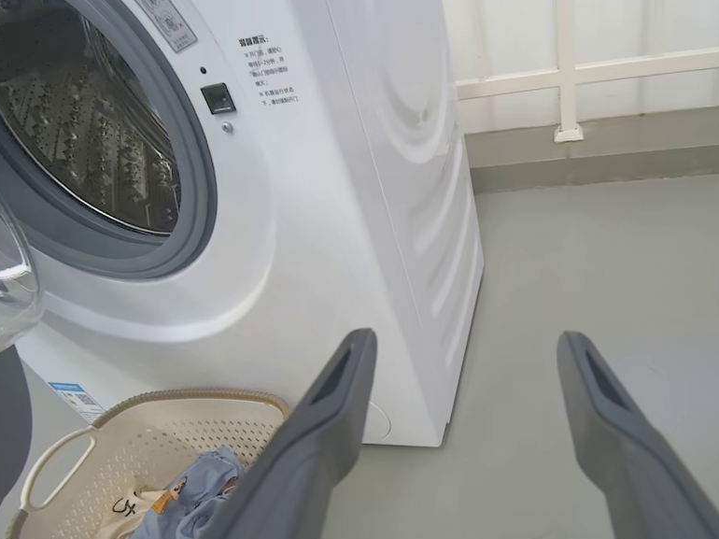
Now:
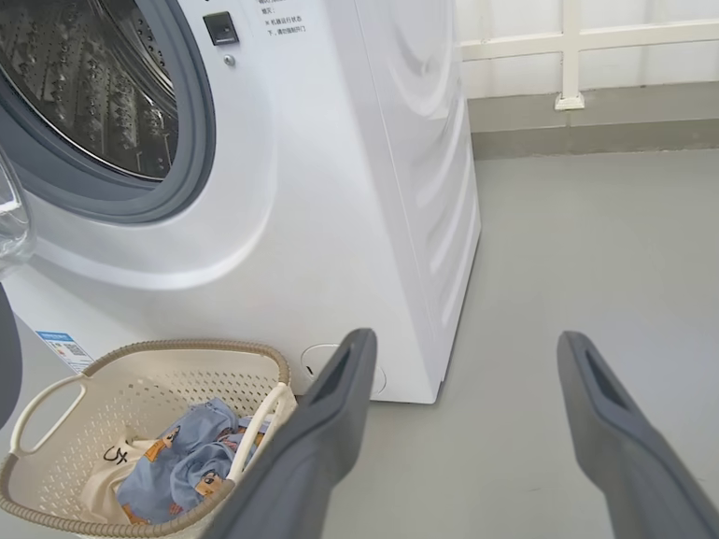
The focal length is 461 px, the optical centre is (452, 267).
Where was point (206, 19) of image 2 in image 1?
[204, 90]
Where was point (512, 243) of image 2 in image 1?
[515, 277]
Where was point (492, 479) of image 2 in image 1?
[500, 526]
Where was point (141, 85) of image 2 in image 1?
[150, 139]
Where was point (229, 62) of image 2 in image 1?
[227, 129]
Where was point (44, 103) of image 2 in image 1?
[56, 162]
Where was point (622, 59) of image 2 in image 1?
[619, 89]
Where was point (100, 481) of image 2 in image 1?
[109, 534]
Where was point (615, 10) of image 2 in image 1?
[610, 44]
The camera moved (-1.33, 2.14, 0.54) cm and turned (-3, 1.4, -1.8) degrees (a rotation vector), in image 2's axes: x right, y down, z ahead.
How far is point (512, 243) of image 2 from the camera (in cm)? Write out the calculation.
Match in image 1: (515, 277)
Lens distortion: small
Without the rotation = (515, 277) rotated by (3, -1.4, 1.8) degrees = (504, 255)
Shift in y = 255 − 243 = 12 px
Pixels from centre = 255 − 267 = -12 px
Depth = (focal length × move down − pixels from centre × move ahead) ÷ shift = (461 × 2.14 − (-12) × 0.54) ÷ 12 = (986.54 − (-6.48)) ÷ 12 = 993.02 ÷ 12 = 82.8 cm
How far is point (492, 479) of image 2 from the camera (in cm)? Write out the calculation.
Match in image 1: (500, 526)
Lens distortion: small
Without the rotation = (500, 526) rotated by (3, -1.4, 1.8) degrees = (480, 496)
Shift in y = 496 − 479 = 17 px
Pixels from centre = 496 − 267 = 229 px
Depth = (focal length × move down − pixels from centre × move ahead) ÷ shift = (461 × 2.14 − 229 × 0.54) ÷ 17 = (986.54 − 123.66) ÷ 17 = 862.88 ÷ 17 = 50.8 cm
